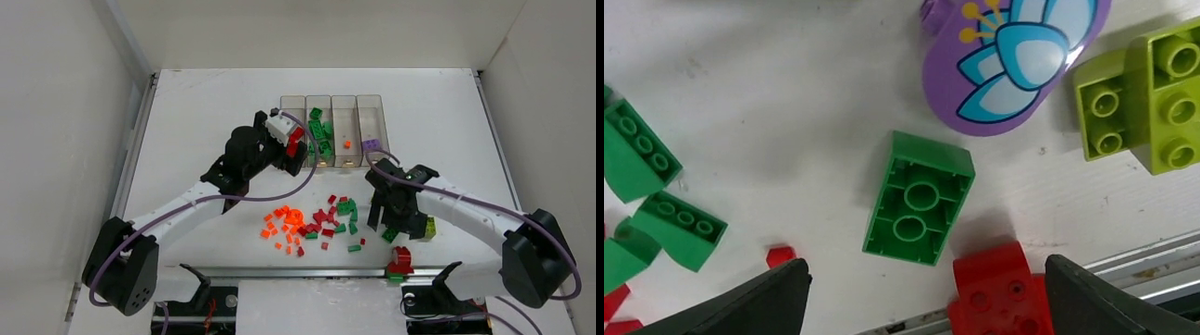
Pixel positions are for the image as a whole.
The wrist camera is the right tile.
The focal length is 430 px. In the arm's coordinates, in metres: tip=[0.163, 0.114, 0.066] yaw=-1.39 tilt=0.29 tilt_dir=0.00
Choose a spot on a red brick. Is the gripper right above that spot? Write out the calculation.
Red brick: at (1004, 321)
Where the gripper would land: (924, 223)
Offset right in the picture ≈ 0.031 m
Offset up in the picture ≈ -0.037 m
Picture right, in the arm's axes = (cos(yaw), sin(yaw)) = (cos(-1.39), sin(-1.39)) = (0.180, -0.984)
Picture up, in the arm's axes = (-sin(yaw), cos(yaw)) = (0.984, 0.180)
Move = offset right * picture right + offset up * picture up = 0.031 * (0.180, -0.984) + (-0.037) * (0.984, 0.180) = (-0.031, -0.037) m
New position = tip + move = (0.163, 0.114) + (-0.031, -0.037) = (0.132, 0.077) m
Length of the move = sqrt((-0.031)^2 + (-0.037)^2) = 0.048 m
Lined up (within 0.02 m)? 0.048 >= 0.02, so no
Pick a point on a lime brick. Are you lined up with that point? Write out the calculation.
Lime brick: at (1173, 89)
Where the gripper would land: (924, 223)
Offset right in the picture ≈ 0.076 m
Offset up in the picture ≈ 0.057 m
Picture right, in the arm's axes = (cos(yaw), sin(yaw)) = (cos(-1.39), sin(-1.39)) = (0.180, -0.984)
Picture up, in the arm's axes = (-sin(yaw), cos(yaw)) = (0.984, 0.180)
Move = offset right * picture right + offset up * picture up = 0.076 * (0.180, -0.984) + 0.057 * (0.984, 0.180) = (0.070, -0.065) m
New position = tip + move = (0.163, 0.114) + (0.070, -0.065) = (0.233, 0.049) m
Length of the move = sqrt(0.070^2 + (-0.065)^2) = 0.096 m
Lined up (within 0.02 m)? 0.096 >= 0.02, so no
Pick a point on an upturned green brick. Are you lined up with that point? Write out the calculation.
Upturned green brick: at (919, 199)
Where the gripper would land: (924, 223)
Offset right in the picture ≈ -0.001 m
Offset up in the picture ≈ 0.010 m
Picture right, in the arm's axes = (cos(yaw), sin(yaw)) = (cos(-1.39), sin(-1.39)) = (0.180, -0.984)
Picture up, in the arm's axes = (-sin(yaw), cos(yaw)) = (0.984, 0.180)
Move = offset right * picture right + offset up * picture up = -0.001 * (0.180, -0.984) + 0.010 * (0.984, 0.180) = (0.010, 0.003) m
New position = tip + move = (0.163, 0.114) + (0.010, 0.003) = (0.173, 0.117) m
Length of the move = sqrt(0.010^2 + 0.003^2) = 0.010 m
Lined up (within 0.02 m)? 0.010 < 0.02, so yes
